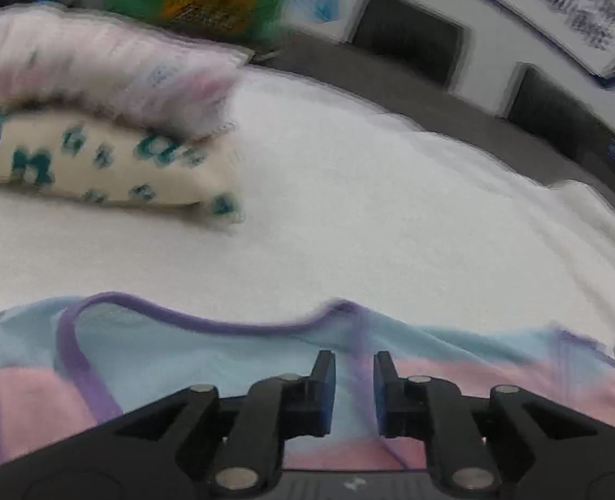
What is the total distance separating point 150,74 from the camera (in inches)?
7.31

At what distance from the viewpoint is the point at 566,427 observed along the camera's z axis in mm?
66

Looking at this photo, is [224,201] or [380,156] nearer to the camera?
[224,201]

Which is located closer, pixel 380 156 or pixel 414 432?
pixel 414 432

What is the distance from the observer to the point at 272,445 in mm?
70

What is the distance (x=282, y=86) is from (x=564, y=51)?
287.7cm

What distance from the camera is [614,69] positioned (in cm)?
226.3

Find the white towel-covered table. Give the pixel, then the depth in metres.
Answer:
(411, 210), 0.356 metres

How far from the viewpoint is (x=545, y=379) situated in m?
0.248

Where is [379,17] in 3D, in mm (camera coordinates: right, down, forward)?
(251, -904, 1351)

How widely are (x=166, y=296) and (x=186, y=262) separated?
0.090ft

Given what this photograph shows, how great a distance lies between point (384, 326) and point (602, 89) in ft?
11.266

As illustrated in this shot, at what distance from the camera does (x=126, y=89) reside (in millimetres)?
186

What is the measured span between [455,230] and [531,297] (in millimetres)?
96

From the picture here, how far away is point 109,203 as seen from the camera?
0.220 meters

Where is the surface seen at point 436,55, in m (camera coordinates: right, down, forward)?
(0.493, -0.787, 1.413)

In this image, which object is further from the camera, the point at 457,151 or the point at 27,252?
the point at 457,151

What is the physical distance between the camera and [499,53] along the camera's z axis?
229.1cm
